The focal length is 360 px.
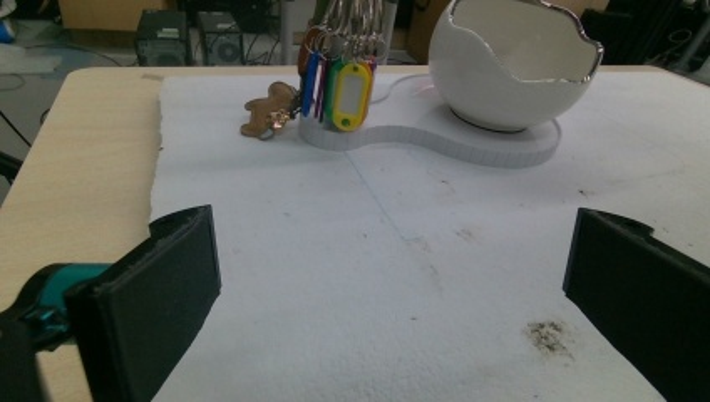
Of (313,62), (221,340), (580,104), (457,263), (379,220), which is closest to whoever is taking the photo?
(221,340)

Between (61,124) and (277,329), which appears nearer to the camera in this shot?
(277,329)

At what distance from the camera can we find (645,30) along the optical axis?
2.078 m

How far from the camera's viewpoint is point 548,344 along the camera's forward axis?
0.577 ft

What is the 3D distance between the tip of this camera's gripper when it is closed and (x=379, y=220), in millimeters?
117

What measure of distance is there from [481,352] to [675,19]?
112.83 inches

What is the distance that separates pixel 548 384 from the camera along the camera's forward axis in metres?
0.160

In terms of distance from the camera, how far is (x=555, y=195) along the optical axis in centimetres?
27.9

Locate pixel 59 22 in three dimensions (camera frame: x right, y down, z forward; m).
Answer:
(-1.792, -1.081, 2.187)

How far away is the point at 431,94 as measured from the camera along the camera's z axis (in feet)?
1.209

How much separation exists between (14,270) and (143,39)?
1.322 metres

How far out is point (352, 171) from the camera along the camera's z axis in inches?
10.56

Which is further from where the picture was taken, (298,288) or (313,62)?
(313,62)

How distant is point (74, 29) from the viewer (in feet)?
6.688

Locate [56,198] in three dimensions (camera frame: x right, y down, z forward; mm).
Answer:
(-194, -2, 234)

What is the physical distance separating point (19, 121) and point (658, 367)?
1916 mm

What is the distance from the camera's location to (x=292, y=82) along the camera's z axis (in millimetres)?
378

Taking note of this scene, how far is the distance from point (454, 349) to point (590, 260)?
0.100m

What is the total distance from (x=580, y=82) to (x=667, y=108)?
31.8 cm

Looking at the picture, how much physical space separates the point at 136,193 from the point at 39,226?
0.178 ft

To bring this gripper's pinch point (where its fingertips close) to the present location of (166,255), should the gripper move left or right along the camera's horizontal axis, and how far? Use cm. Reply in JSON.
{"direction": "left", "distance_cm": 4.4}

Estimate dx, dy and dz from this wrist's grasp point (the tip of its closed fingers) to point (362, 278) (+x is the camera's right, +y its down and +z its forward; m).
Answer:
(-0.006, 0.034, 0.079)

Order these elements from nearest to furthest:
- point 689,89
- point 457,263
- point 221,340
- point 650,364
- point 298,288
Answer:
1. point 650,364
2. point 221,340
3. point 298,288
4. point 457,263
5. point 689,89

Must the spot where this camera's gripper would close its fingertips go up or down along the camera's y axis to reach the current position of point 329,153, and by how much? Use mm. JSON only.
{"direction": "up", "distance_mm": 45}

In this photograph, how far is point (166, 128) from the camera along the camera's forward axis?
28.2 centimetres

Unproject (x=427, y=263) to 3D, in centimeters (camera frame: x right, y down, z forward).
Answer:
(4.1, 3.6, 20.7)

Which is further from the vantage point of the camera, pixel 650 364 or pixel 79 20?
pixel 79 20
